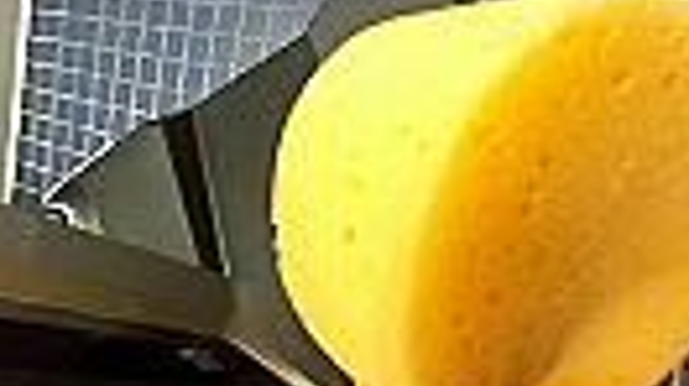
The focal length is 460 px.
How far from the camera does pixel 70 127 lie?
943mm

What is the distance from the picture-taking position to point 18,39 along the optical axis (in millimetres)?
974

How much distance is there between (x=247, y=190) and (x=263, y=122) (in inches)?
2.88

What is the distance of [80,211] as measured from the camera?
53.6 centimetres

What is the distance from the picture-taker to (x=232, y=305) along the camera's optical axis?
0.834 feet

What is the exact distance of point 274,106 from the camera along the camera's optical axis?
0.481 m

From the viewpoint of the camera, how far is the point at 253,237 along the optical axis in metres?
0.465

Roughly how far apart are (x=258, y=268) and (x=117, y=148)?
0.717 ft

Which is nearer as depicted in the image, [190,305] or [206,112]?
[190,305]

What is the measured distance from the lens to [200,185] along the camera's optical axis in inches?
19.79

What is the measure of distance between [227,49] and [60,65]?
1.344 feet

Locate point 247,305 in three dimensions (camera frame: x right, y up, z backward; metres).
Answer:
(-0.056, -0.066, -0.267)

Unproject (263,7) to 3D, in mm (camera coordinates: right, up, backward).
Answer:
(-130, 299, -747)

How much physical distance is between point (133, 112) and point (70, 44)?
214mm

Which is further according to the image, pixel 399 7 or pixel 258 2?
pixel 258 2

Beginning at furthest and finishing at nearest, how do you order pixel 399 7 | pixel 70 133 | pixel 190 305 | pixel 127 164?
pixel 70 133
pixel 127 164
pixel 399 7
pixel 190 305

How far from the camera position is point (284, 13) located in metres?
0.732
